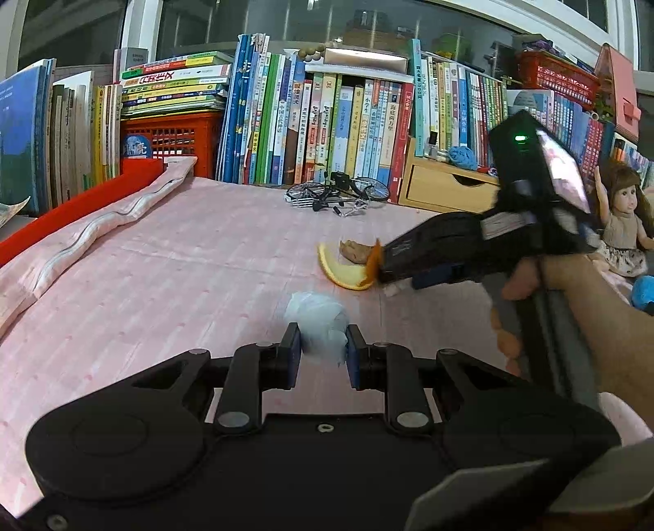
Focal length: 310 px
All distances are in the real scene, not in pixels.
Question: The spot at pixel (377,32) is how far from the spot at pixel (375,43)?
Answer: Somewhere around 35 millimetres.

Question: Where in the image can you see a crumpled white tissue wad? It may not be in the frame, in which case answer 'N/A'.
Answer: (317,323)

